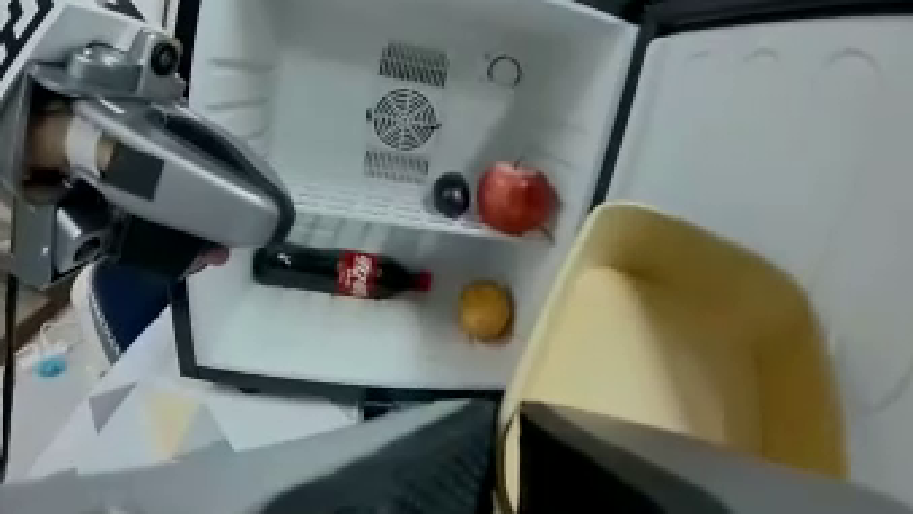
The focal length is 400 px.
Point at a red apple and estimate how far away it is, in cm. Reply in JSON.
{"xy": [515, 197], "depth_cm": 41.4}
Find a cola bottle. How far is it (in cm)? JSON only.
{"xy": [300, 270], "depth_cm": 51.5}
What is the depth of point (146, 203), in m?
0.13
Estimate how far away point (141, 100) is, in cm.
15.7
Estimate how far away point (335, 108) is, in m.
0.51
